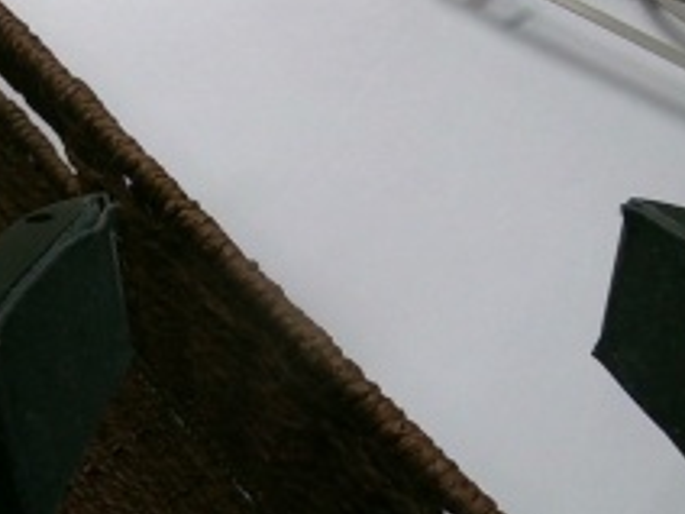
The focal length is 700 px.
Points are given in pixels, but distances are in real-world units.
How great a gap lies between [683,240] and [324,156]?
251mm

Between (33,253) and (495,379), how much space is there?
0.22 m

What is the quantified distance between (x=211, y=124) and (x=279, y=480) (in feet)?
0.64

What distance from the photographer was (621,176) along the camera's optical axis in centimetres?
35.7

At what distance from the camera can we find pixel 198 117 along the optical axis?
0.34 m

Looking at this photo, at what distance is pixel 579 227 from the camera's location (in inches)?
13.09

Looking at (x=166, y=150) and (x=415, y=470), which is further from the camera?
(x=166, y=150)

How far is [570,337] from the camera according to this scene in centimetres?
29.4

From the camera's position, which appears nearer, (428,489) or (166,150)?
(428,489)

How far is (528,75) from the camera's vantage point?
39.4cm

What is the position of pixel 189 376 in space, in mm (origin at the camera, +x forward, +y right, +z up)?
(214, -48, -37)

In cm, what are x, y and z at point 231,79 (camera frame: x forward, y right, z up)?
(35.9, -5.6, 8.9)

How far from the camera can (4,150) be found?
0.832 ft

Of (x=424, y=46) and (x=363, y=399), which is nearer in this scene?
(x=363, y=399)

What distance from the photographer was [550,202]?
13.40 inches

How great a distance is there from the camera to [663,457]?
26.7cm

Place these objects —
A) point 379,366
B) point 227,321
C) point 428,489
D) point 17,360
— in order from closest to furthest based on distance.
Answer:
1. point 17,360
2. point 428,489
3. point 227,321
4. point 379,366

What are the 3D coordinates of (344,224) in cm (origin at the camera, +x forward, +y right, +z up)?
(31.3, 0.1, 1.4)

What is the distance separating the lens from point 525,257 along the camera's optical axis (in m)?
0.32

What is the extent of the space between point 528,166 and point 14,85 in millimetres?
240

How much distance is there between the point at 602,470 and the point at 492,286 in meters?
0.09

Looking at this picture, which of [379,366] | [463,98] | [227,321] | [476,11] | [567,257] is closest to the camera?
[227,321]

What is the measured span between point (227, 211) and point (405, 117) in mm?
109
